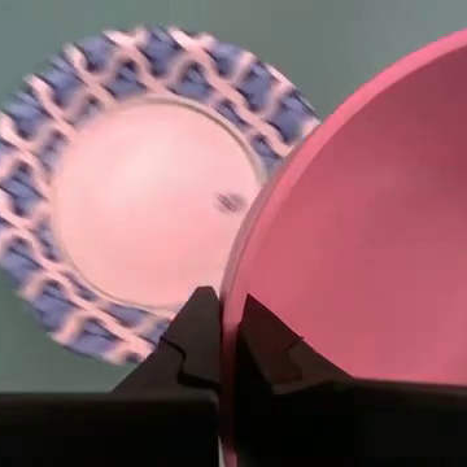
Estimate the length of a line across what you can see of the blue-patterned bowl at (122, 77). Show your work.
Real span ≈ 17.7 cm
Edges: (35, 316), (207, 35)
Apparent span = √((207 − 35)² + (316 − 35)²) = 329 px
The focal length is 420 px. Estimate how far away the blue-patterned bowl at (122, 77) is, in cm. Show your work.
Distance = focal length × real span ÷ apparent span = 420 × 17.7 ÷ 329 = 22.6 cm
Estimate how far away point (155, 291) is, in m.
0.241
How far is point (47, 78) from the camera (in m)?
0.218
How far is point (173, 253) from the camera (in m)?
0.249
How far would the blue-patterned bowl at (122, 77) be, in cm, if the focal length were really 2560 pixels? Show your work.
Distance = focal length × real span ÷ apparent span = 2560 × 17.7 ÷ 329 = 137.7 cm
